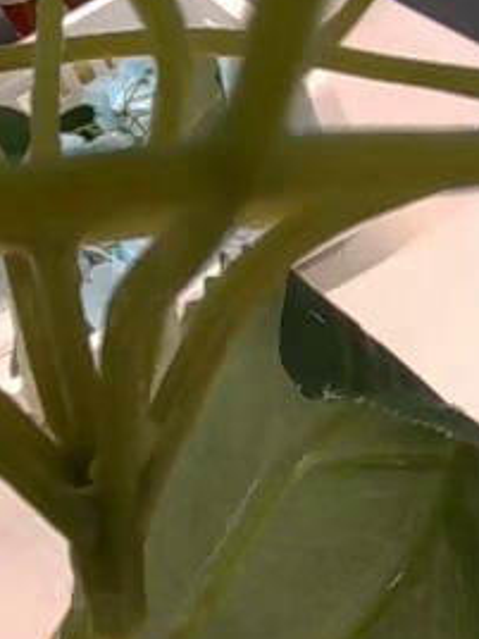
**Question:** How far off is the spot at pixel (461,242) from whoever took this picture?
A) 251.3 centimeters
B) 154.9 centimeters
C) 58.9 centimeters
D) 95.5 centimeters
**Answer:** C) 58.9 centimeters

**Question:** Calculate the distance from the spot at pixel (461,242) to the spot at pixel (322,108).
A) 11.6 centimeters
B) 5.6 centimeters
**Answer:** A) 11.6 centimeters

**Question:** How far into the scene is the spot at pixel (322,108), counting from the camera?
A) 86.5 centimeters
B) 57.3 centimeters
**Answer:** B) 57.3 centimeters

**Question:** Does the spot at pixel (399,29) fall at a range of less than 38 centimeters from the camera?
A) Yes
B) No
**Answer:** B) No

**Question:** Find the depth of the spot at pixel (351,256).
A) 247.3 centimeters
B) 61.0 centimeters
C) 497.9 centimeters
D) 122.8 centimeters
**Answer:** B) 61.0 centimeters

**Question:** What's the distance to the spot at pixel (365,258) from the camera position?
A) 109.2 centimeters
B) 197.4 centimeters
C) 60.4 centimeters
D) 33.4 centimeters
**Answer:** C) 60.4 centimeters

